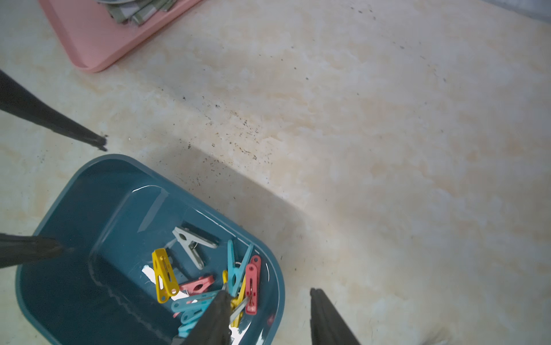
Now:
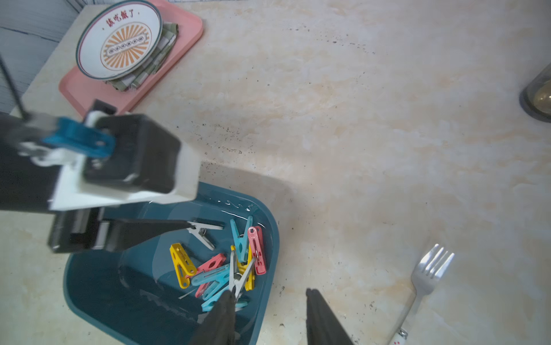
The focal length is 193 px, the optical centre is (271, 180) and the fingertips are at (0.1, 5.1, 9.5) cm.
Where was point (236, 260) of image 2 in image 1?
[226, 292]
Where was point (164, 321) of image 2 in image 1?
[133, 335]
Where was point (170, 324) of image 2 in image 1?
[139, 340]
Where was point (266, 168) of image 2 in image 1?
[281, 188]
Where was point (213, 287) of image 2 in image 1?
[194, 314]
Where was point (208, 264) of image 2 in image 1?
[194, 286]
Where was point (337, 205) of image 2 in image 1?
[351, 258]
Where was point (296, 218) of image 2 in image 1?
[302, 259]
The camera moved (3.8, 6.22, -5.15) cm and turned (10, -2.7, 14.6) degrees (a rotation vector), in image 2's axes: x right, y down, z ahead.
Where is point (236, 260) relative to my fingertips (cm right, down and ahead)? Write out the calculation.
Same point in image 1: (226, 292)
Lens distortion: small
Without the rotation = (226, 292) rotated by (-10, 2.7, -14.6) degrees = (268, 349)
Shift in y = 349 − 260 = 89 px
Pixels from centre = 349 − 180 = 169 px
Depth = (focal length × move down − pixels from centre × move ahead) / shift = (193 × 6.22 − 169 × (-5.15)) / 89 = (1200.46 − (-870.35)) / 89 = 2070.81 / 89 = 23.3 cm
Right of the camera ≈ -4.2 cm
Down from the camera ≈ 8.9 cm
From the fingertips = (right, down, depth) − fingertips = (-4.2, 8.9, 23.3) − (0.1, 5.1, 9.5) = (-4.3, 3.8, 13.8) cm
Is that point where the fingertips would close? no
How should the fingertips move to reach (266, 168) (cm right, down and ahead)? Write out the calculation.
Same point in image 1: (281, 188)
Lens distortion: small
Without the rotation = (281, 188) rotated by (-10, 2.7, -14.6) degrees = (296, 218)
Shift in y = 218 − 168 = 50 px
Pixels from centre = 218 − 180 = 38 px
Depth = (focal length × move down − pixels from centre × move ahead) / shift = (193 × 6.22 − 38 × (-5.15)) / 50 = (1200.46 − (-195.7)) / 50 = 1396.16 / 50 = 27.9 cm
Right of the camera = (x − centre x) × depth / focal length = (266 − 271) × 27.9 / 193 = -0.7 cm
Down from the camera = (y − centre y) × depth / focal length = (168 − 180) × 27.9 / 193 = -1.7 cm
From the fingertips = (right, down, depth) − fingertips = (-0.7, -1.7, 27.9) − (0.1, 5.1, 9.5) = (-0.8, -6.8, 18.4) cm
Is that point where the fingertips would close? no
